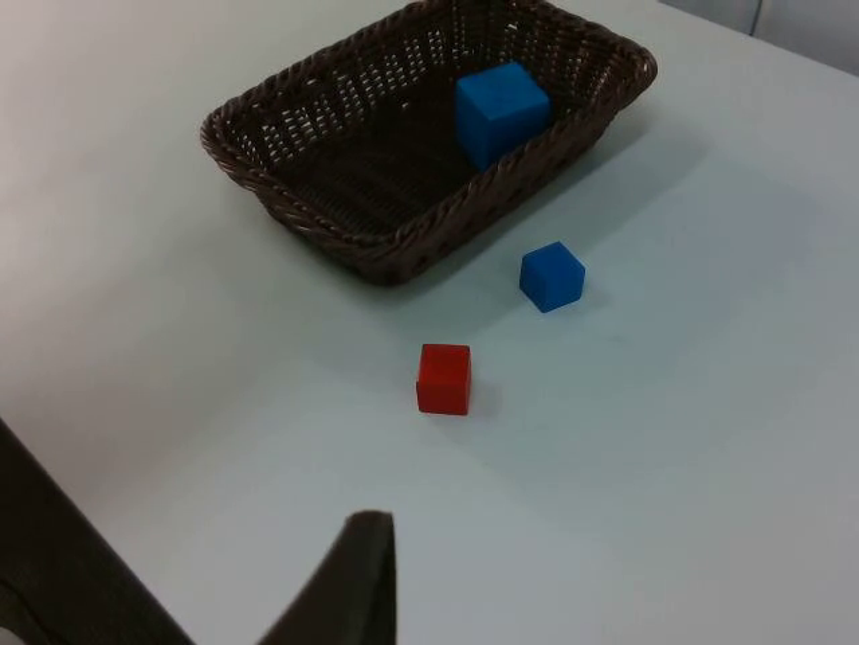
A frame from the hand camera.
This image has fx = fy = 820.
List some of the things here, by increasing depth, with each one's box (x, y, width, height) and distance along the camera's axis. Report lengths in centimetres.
red cube: [416, 344, 55, 71], 45.4 cm
blue cube: [519, 242, 66, 71], 50.8 cm
blue cube: [455, 63, 95, 108], 55.2 cm
brown wicker basket: [201, 0, 455, 284], 62.3 cm

